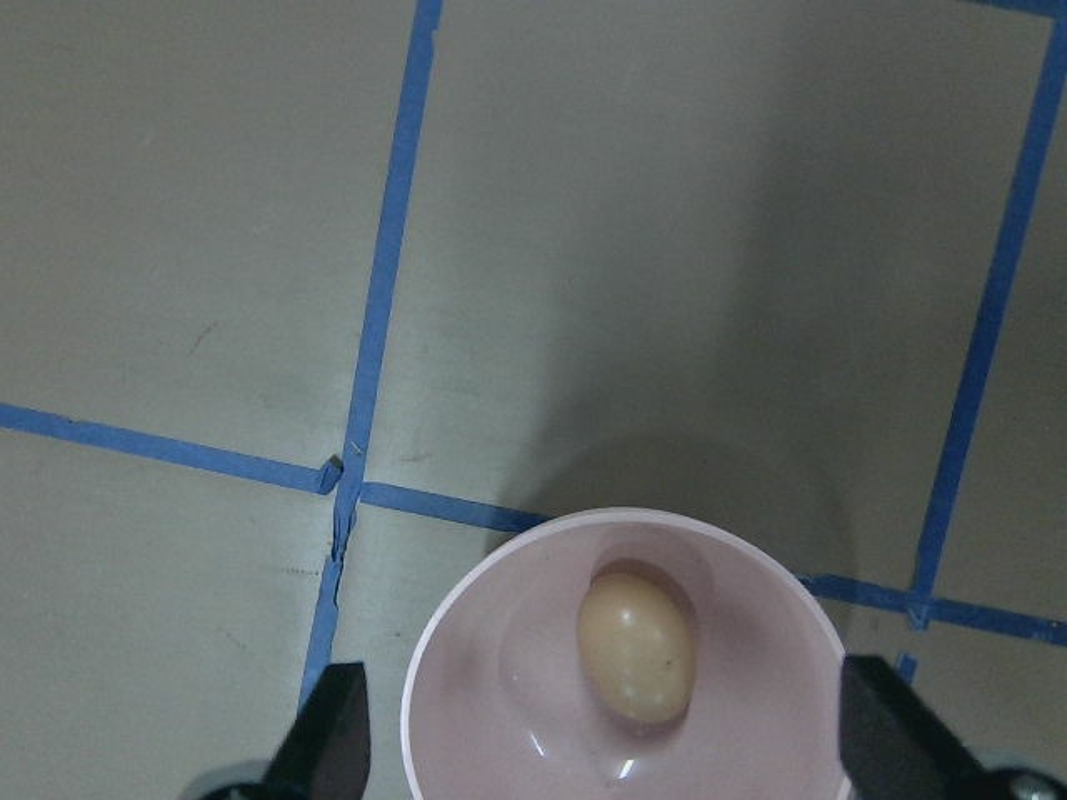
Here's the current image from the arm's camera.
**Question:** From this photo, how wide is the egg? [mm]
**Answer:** About 43 millimetres

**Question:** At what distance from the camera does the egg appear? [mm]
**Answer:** About 283 millimetres

